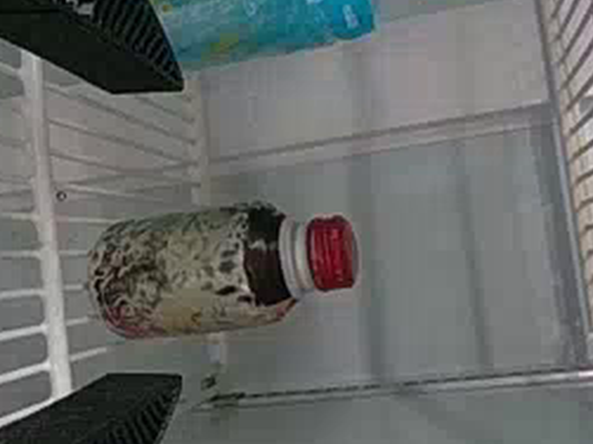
If I'm looking through this camera, how far away is the surface at [355, 230] in centimeters? Return JSON.
=> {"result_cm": 40.7}
need distance the surface at [258, 383] to the surface at [277, 149]
Report lengths in centimeters. Return JSON.
=> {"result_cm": 18.7}
Need to know the nearer one: the surface at [154, 147] or the surface at [438, 395]. Return JSON.
=> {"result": "surface at [438, 395]"}
